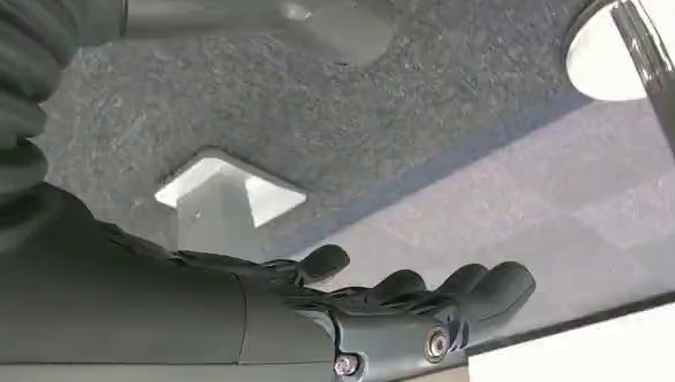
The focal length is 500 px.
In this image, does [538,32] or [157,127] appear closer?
[538,32]

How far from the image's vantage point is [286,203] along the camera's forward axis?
4.494 ft

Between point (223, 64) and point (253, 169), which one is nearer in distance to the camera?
point (223, 64)

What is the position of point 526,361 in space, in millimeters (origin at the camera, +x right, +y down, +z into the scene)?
(1008, 914, 2550)

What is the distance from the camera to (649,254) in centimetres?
187.8

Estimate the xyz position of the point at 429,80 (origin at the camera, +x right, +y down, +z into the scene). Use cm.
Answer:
(19.7, -23.3, 103.3)

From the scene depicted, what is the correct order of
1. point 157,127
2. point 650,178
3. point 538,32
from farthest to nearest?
point 650,178 > point 157,127 > point 538,32

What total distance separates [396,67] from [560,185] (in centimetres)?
71.4

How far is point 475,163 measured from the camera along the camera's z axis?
1292 mm

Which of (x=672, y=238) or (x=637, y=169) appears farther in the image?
(x=672, y=238)

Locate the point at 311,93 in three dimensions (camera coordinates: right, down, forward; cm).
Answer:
(-5.1, -20.5, 105.5)

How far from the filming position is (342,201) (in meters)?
1.414

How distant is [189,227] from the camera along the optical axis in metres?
1.230

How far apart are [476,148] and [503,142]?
0.068m

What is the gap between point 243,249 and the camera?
1169mm

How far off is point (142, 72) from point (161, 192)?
385mm

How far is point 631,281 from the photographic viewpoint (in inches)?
83.30

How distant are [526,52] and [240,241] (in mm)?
750

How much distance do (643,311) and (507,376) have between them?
78.1 cm

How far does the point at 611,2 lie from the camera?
83.9 cm

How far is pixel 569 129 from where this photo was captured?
1.185 metres

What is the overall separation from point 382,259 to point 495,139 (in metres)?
0.708

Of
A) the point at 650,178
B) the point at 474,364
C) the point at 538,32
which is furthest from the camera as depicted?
the point at 474,364
